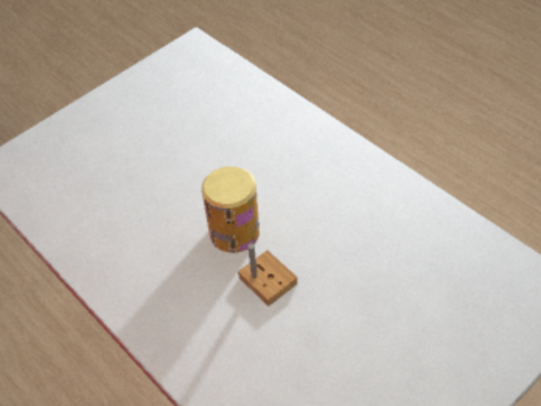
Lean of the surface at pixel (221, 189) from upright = 90°
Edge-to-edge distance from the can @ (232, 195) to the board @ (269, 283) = 1 inch
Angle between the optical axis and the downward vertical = 40°
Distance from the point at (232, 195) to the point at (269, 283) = 5 inches
